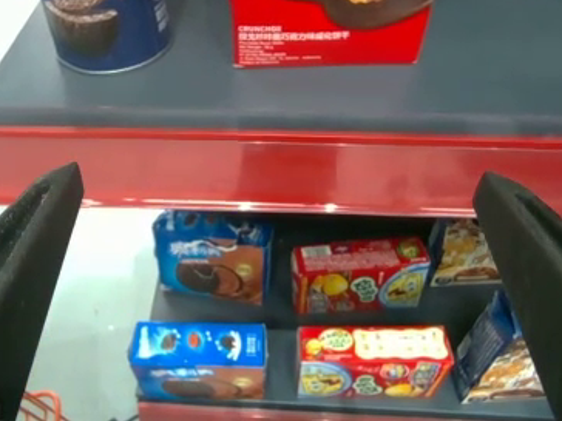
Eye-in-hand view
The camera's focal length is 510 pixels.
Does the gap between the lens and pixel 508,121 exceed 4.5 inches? Yes
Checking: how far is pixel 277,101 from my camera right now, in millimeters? 234 millimeters
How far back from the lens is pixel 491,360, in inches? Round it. 18 inches
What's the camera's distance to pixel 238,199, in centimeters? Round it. 24 centimeters
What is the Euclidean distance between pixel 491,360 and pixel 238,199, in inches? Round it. 13 inches
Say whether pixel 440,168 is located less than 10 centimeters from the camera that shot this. No
